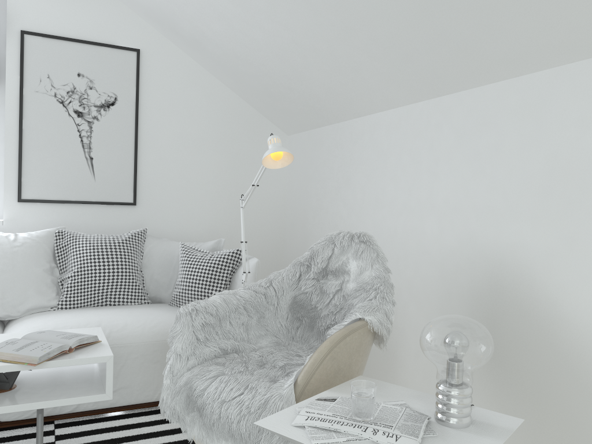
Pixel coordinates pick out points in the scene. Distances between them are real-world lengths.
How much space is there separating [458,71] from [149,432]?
7.05ft

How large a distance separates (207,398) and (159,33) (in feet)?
8.98

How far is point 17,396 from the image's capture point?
1778 mm

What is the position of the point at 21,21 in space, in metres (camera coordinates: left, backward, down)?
(1.72, -3.20, -1.25)

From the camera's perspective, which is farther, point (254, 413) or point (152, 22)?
point (152, 22)

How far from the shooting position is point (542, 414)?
6.41ft

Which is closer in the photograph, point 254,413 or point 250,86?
point 254,413

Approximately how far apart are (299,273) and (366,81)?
1135 mm

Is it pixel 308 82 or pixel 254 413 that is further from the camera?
pixel 308 82

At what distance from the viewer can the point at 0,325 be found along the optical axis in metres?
2.74

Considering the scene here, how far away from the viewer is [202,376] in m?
1.81

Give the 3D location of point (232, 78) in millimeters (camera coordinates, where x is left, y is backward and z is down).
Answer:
(451, -3621, -1015)

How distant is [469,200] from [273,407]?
131 cm

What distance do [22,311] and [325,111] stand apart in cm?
211

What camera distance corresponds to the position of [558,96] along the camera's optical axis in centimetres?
192

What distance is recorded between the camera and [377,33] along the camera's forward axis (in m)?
2.31

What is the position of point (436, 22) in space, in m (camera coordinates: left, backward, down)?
(-0.56, -2.05, -0.80)

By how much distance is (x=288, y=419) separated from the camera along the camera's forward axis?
4.33 ft

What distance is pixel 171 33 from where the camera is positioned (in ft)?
11.4

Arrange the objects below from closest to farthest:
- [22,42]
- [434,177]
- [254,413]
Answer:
[254,413] → [434,177] → [22,42]

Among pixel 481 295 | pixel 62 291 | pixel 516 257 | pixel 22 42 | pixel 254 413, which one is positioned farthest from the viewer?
pixel 22 42

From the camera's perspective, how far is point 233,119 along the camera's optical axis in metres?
3.84

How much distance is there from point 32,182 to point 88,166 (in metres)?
0.35
